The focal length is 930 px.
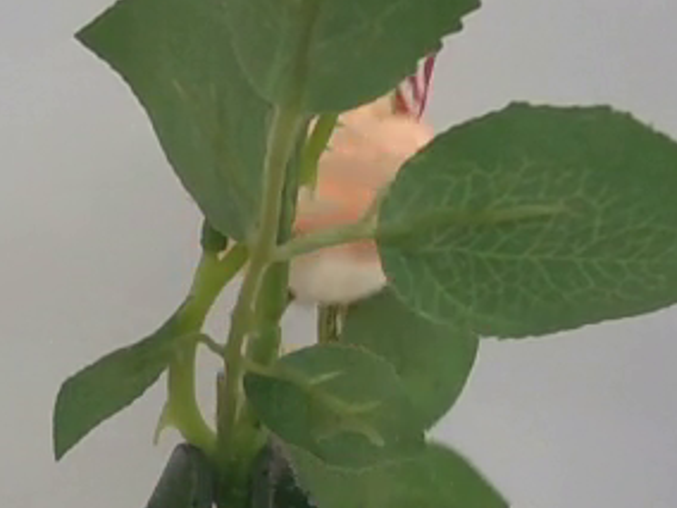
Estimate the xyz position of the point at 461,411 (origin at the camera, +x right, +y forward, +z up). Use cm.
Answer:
(7.0, 54.0, -9.1)

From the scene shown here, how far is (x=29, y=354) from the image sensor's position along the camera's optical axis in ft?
1.693

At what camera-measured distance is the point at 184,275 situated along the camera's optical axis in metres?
0.511

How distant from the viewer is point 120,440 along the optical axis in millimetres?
531

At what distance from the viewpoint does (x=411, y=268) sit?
12.2 cm

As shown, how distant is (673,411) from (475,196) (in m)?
0.473

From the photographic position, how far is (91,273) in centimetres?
50.8

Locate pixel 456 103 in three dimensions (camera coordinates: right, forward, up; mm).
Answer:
(60, 502, 77)

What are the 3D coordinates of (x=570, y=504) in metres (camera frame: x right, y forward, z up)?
(0.138, 0.557, -0.150)

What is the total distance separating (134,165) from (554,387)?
0.873 feet

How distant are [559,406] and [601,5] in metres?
0.216

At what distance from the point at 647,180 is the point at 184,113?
6.0 cm

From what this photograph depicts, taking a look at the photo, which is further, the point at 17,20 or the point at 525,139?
the point at 17,20

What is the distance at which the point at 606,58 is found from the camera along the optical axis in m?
0.502

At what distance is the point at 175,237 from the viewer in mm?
507

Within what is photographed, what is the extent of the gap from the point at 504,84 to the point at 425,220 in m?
0.397

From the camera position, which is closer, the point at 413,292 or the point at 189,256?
the point at 413,292

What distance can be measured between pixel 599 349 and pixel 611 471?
3.03 inches

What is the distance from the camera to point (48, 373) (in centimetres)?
51.9

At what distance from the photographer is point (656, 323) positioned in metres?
0.535
